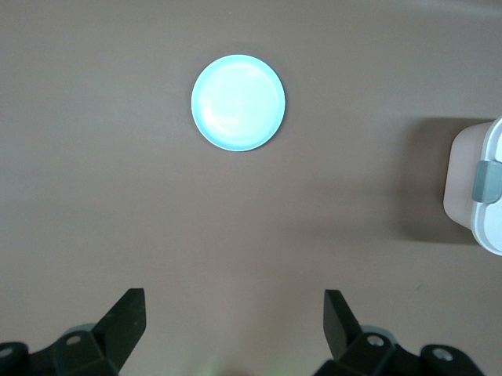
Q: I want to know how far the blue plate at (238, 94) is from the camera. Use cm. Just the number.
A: 60.5
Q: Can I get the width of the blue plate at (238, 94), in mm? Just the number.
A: 185
